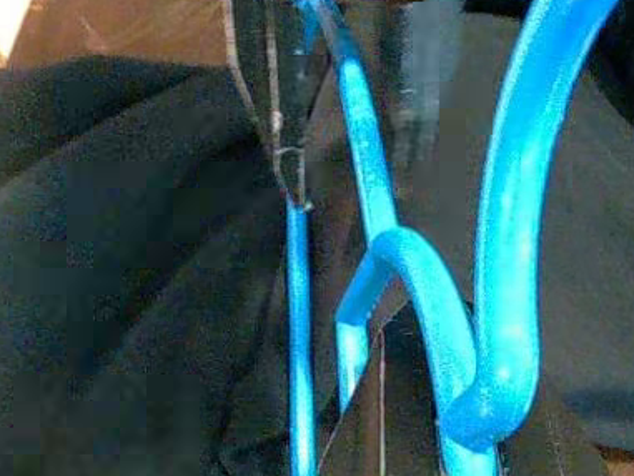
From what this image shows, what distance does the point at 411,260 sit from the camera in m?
0.086

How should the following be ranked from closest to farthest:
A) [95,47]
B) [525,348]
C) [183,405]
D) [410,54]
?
1. [525,348]
2. [410,54]
3. [183,405]
4. [95,47]

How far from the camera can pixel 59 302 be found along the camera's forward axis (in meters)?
0.206

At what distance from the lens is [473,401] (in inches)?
2.55

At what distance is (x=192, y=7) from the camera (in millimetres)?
311

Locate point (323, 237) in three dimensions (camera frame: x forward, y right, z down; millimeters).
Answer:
(202, 2, 0)

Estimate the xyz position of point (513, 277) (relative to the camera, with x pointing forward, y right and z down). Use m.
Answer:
(0.062, 0.018, 0.004)

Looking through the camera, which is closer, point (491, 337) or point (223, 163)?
point (491, 337)

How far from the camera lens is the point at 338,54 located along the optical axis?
0.162 m

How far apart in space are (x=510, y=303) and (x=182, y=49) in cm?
26.5

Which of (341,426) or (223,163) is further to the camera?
(223,163)

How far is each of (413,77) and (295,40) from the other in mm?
30

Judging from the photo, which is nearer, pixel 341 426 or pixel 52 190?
pixel 341 426

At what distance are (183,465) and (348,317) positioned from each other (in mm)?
90

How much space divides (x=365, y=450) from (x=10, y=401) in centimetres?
16.1

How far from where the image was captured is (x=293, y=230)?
0.675 ft

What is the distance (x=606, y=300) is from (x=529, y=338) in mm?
153

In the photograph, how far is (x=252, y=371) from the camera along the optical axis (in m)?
0.201

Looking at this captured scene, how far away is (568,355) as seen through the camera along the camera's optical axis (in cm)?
19.0

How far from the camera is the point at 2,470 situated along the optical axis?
0.656 feet

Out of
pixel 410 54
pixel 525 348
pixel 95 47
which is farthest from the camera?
pixel 95 47

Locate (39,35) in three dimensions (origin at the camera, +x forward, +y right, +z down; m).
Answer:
(0.295, -0.115, -0.084)
